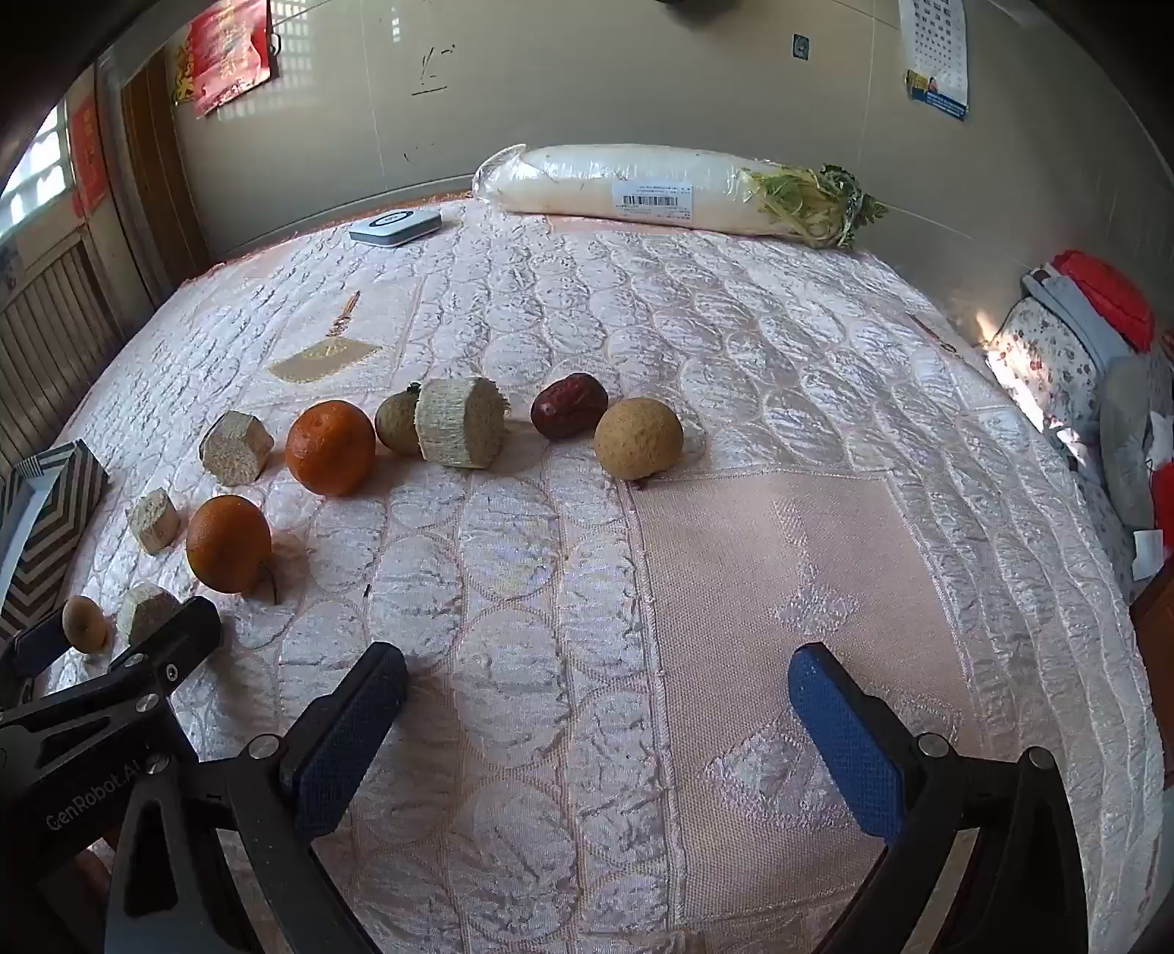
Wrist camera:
When packing a bag, which of the red date at 569,415 or the wrapped white radish at 639,188 is the less bulky item to fit in?
a: the red date
b: the wrapped white radish
Answer: a
If objects were handed over in order from the top of the image to the bottom, which of the wrapped white radish at 639,188 or the round brown fruit at 639,439 would be handed over first?
a: the wrapped white radish
b: the round brown fruit
Answer: a
